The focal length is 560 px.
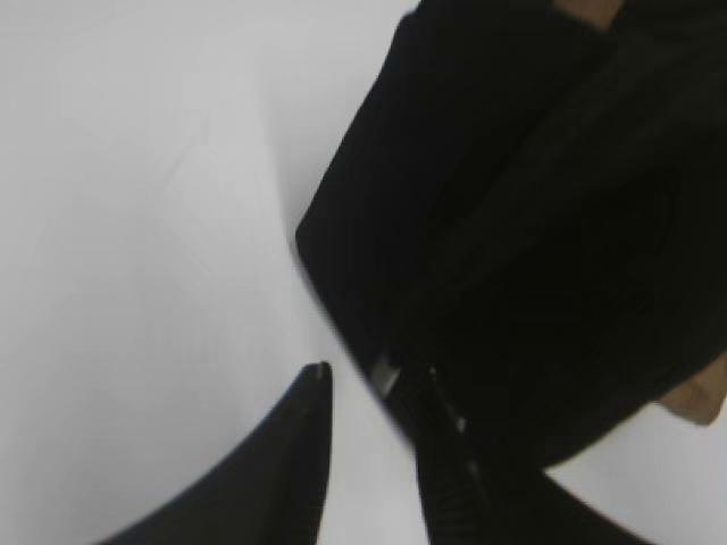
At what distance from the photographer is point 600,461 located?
271mm

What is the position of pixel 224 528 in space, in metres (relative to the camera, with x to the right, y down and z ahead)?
(-0.016, 0.030, 0.063)

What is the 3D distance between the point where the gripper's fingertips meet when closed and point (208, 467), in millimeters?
155

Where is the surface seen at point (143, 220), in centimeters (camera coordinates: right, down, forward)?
(-12.0, -1.9, 30.1)

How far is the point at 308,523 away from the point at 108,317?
216 mm

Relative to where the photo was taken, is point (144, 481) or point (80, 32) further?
point (80, 32)

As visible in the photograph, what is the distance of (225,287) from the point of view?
0.961 feet

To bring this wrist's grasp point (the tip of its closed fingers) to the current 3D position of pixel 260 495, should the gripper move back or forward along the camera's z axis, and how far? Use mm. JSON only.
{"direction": "back", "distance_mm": 50}

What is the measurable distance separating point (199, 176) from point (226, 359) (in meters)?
0.114

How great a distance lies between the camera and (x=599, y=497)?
10.34 inches

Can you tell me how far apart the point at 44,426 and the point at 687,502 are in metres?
0.294

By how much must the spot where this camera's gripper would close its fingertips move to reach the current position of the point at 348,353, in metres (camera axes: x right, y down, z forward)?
(-0.012, 0.018, 0.167)

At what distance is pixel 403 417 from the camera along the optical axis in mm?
274

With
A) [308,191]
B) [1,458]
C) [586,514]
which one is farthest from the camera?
[308,191]

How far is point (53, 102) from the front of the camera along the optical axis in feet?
1.091

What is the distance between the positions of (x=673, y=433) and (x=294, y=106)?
291mm

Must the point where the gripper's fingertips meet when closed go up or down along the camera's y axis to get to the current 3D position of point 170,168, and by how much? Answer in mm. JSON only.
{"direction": "up", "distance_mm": 83}

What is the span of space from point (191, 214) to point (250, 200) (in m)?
0.034

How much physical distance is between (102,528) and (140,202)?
0.532ft

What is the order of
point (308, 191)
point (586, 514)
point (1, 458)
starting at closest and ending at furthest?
1. point (586, 514)
2. point (1, 458)
3. point (308, 191)

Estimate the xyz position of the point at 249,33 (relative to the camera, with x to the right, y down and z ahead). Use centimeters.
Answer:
(-8.4, -15.9, 40.0)

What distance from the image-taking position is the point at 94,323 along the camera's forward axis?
0.876ft

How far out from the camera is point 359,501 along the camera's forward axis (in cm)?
24.7

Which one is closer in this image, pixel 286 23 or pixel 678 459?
pixel 678 459

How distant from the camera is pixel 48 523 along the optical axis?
0.725 feet

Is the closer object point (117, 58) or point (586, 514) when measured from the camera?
point (586, 514)

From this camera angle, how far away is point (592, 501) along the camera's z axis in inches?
10.29
